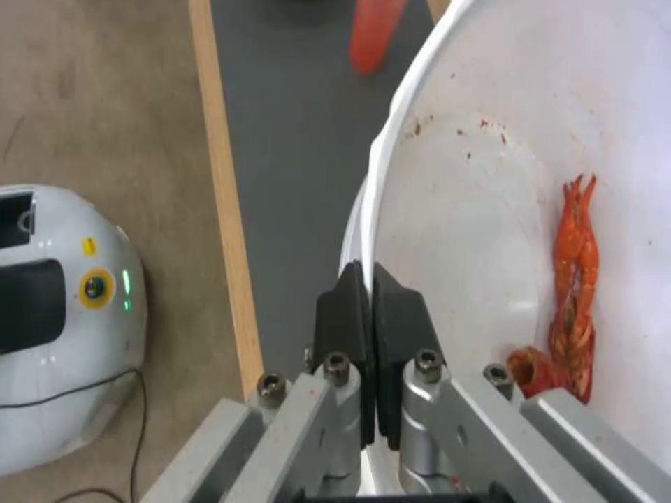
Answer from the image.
**Question:** Find the distance between the spot at pixel <331, 401> and the camera. Use centimetres. A rough figure will do.
**Answer:** 8 centimetres

**Question:** Distance of the spot at pixel <233, 162> from the lens? Use centimetres. A rough figure will do.
**Answer:** 52 centimetres

**Question:** Please tell me whether the spot at pixel <169, 98> or the spot at pixel <488, 269> is farther from the camera.
**Answer:** the spot at pixel <169, 98>

**Question:** Camera-to-spot at pixel <37, 327> range? Use centimetres. A rough figure will do.
**Answer:** 84 centimetres

**Question:** How far does the camera sit from the spot at pixel <300, 227>? Use centimetres. A rough figure will do.
**Answer:** 51 centimetres

**Question:** What's the depth of the spot at pixel <54, 326> in this frame? Use centimetres. A rough figure will do.
**Answer:** 86 centimetres

